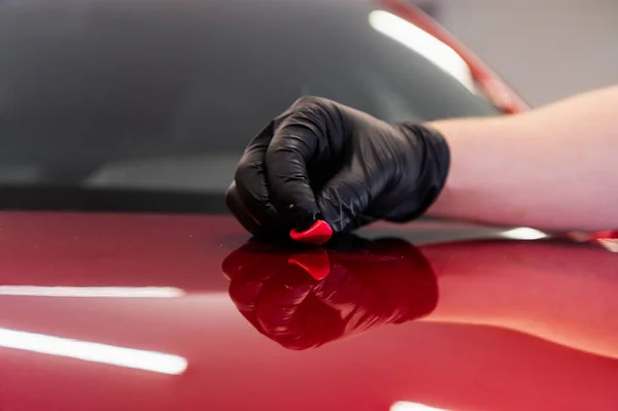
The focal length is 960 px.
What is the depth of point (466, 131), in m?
0.77
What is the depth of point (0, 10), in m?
0.88
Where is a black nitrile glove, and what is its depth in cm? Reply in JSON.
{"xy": [335, 171], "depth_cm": 68.1}
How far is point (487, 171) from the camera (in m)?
0.76
